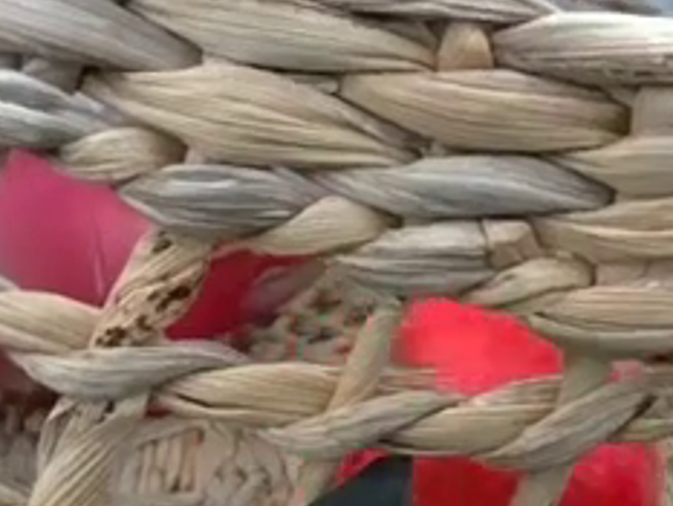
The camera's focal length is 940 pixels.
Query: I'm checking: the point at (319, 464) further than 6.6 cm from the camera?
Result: yes
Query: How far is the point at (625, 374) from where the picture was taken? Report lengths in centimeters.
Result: 10 cm
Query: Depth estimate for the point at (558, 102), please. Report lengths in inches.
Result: 4 in
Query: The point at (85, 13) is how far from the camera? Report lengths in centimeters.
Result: 10 cm
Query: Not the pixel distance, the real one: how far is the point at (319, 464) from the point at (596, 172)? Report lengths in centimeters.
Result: 4 cm
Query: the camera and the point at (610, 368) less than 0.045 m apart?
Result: no
